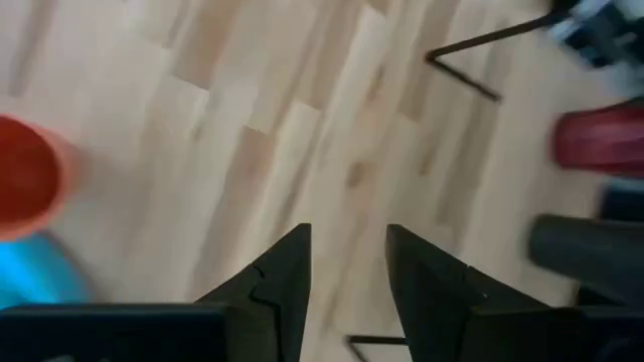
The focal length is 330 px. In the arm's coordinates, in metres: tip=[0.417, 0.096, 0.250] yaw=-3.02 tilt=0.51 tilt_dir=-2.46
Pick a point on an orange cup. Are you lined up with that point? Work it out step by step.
Orange cup: at (36, 154)
Going straight down, the gripper lands at: (229, 182)
Gap right in the image: about -0.159 m
Gap up in the image: about 0.031 m
Image right, in the arm's axes = (cos(yaw), sin(yaw)) = (cos(-3.02), sin(-3.02)) = (-0.993, -0.121)
Image up, in the arm's axes = (-sin(yaw), cos(yaw)) = (0.121, -0.993)
Move = gap right * image right + gap up * image up = -0.159 * (-0.993, -0.121) + 0.031 * (0.121, -0.993) = (0.162, -0.012) m
New position = tip + move = (0.417, 0.096) + (0.162, -0.012) = (0.579, 0.084) m
Distance to move = sqrt(0.162^2 + (-0.012)^2) = 0.162 m
Lined up (within 0.02 m)? 0.162 >= 0.02, so no
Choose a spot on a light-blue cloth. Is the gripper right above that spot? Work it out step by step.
Light-blue cloth: at (41, 280)
Going straight down, the gripper lands at: (229, 182)
Gap right in the image: about -0.157 m
Gap up in the image: about -0.072 m
Image right, in the arm's axes = (cos(yaw), sin(yaw)) = (cos(-3.02), sin(-3.02)) = (-0.993, -0.121)
Image up, in the arm's axes = (-sin(yaw), cos(yaw)) = (0.121, -0.993)
Move = gap right * image right + gap up * image up = -0.157 * (-0.993, -0.121) + (-0.072) * (0.121, -0.993) = (0.147, 0.090) m
New position = tip + move = (0.417, 0.096) + (0.147, 0.090) = (0.564, 0.186) m
Distance to move = sqrt(0.147^2 + 0.090^2) = 0.172 m
Lined up (within 0.02 m)? 0.172 >= 0.02, so no
